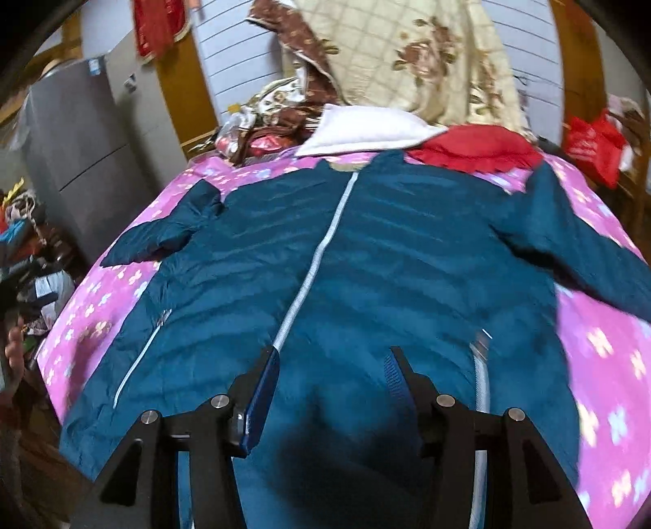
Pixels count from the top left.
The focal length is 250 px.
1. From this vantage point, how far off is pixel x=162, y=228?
around 38.7cm
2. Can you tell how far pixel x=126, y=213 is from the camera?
around 106.3cm
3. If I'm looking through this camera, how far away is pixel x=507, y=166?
around 44.7cm
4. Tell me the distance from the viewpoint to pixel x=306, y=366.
around 19.0cm
